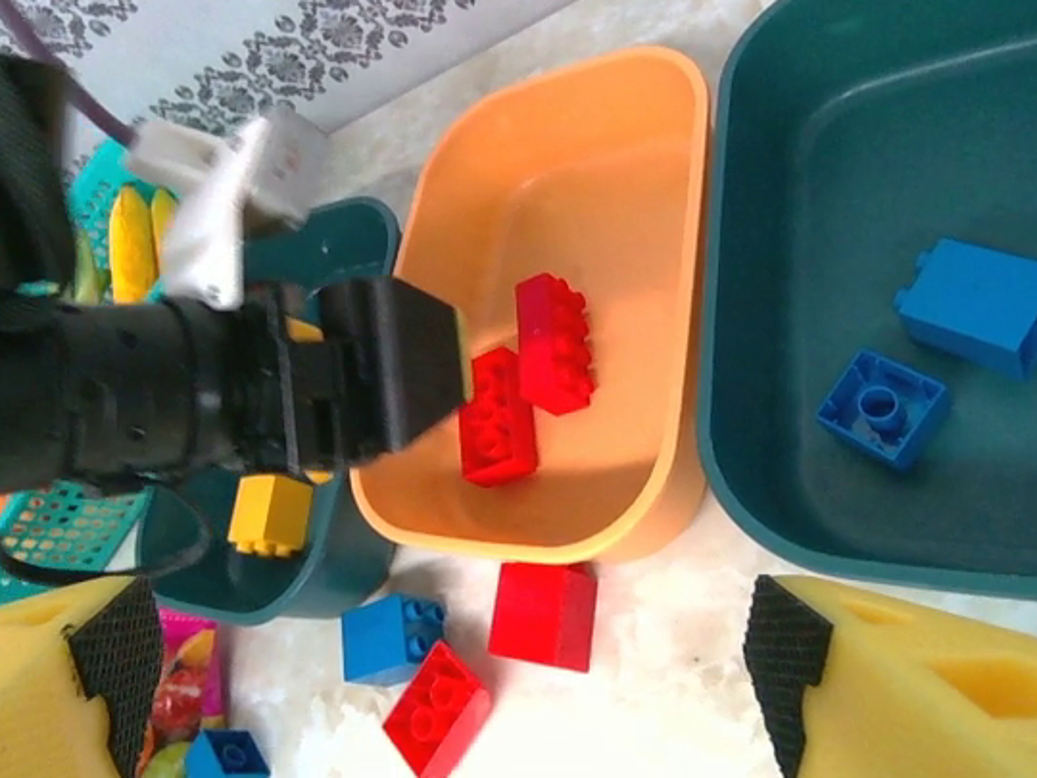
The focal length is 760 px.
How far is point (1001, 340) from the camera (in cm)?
24.4
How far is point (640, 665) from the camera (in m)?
0.306
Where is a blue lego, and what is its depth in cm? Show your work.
Pixel: (986, 306)
Opposite edges: (961, 357), (1001, 252)
Apparent size = √((1001 - 961)² + (357 - 252)²) = 112 px
True size ≈ 3.8 cm
Depth = focal length · true size / apparent size = 760 · 3.8 / 112 = 25.8 cm
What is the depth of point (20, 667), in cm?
6.7
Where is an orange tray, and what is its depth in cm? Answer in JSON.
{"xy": [569, 177], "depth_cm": 43.4}
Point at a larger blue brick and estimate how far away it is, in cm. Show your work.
Pixel: (388, 636)
Opposite edges: (342, 639), (436, 639)
Apparent size = 436 - 342 = 94 px
True size ≈ 4.6 cm
Depth = focal length · true size / apparent size = 760 · 4.6 / 94 = 37.2 cm
